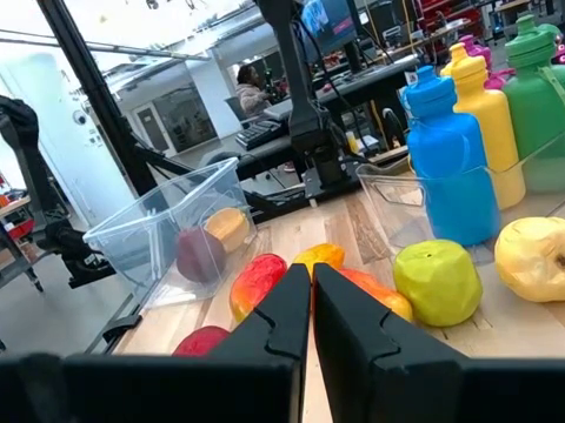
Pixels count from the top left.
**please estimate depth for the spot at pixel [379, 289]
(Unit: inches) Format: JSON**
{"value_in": 12.8}

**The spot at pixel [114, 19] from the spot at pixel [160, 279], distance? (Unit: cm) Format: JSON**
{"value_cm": 532.4}

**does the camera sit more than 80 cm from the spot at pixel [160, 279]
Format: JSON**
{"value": false}

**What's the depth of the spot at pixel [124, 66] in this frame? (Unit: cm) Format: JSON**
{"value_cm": 511.1}

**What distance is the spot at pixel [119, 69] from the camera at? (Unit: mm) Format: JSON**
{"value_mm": 5099}

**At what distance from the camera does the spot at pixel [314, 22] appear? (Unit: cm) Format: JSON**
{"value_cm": 119.1}

